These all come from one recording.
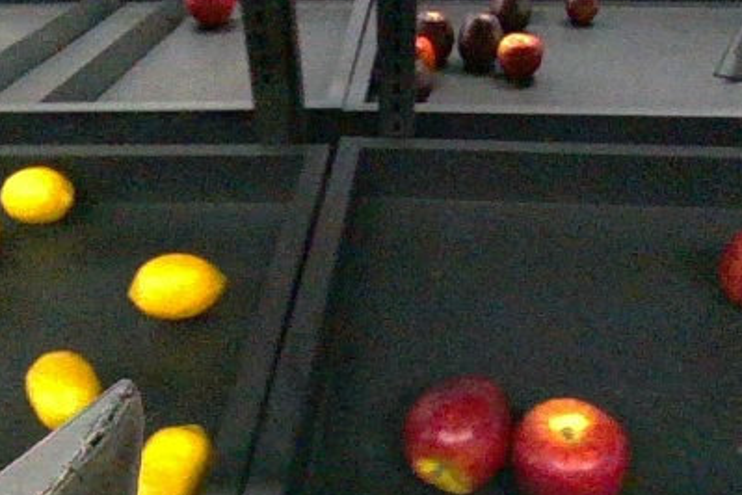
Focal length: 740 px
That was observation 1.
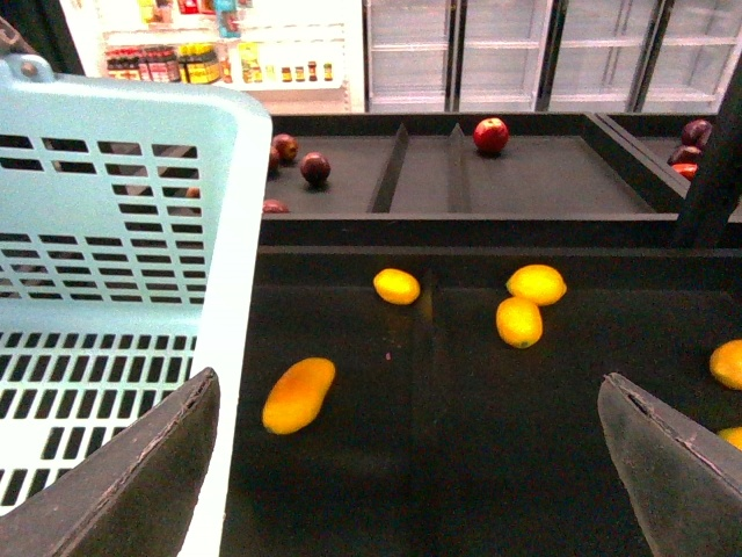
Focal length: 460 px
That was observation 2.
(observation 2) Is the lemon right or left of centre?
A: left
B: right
B: right

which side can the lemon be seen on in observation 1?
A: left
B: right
A: left

